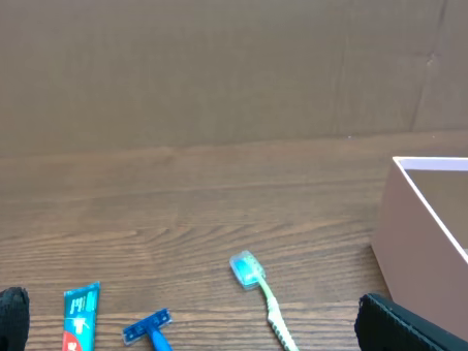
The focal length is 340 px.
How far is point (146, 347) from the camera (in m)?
0.27
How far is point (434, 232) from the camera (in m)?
0.23
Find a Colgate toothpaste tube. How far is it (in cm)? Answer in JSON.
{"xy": [81, 310], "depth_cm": 29.0}
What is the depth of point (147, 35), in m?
0.52
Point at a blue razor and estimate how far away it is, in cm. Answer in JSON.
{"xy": [149, 325], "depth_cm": 27.2}
